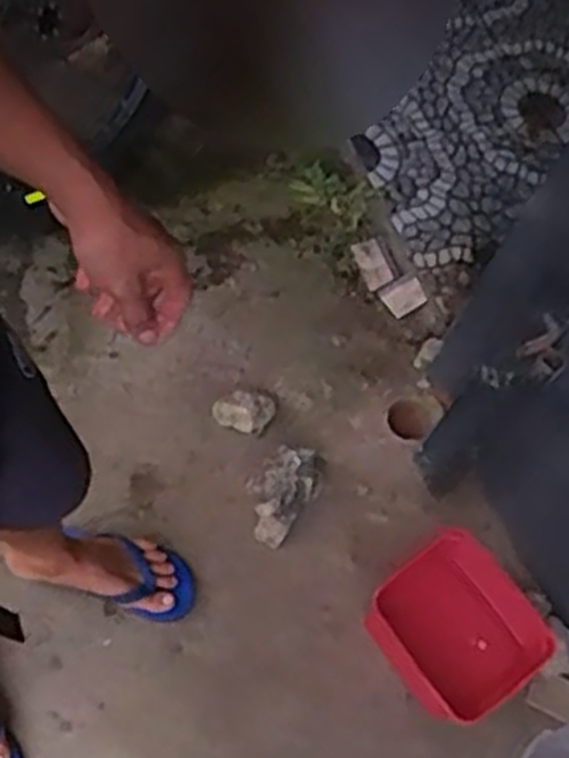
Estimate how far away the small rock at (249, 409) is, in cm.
150.2
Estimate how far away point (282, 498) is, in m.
1.40
